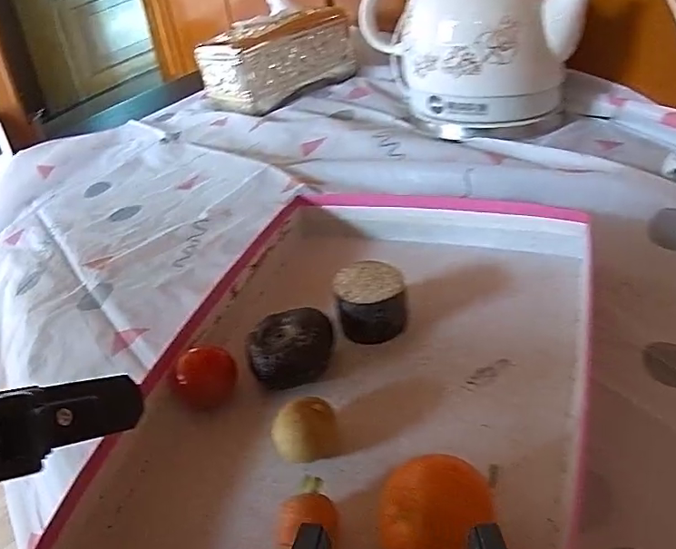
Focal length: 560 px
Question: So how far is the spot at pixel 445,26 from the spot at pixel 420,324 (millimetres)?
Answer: 287 mm

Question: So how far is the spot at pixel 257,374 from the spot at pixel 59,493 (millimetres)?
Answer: 121 mm

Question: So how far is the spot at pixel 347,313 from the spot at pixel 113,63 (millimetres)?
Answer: 4154 mm

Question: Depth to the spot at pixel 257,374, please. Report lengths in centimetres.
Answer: 25.1 cm

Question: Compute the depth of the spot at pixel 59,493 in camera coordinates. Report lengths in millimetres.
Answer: 241 mm

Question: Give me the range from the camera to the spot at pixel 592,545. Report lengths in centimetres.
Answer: 17.0 cm

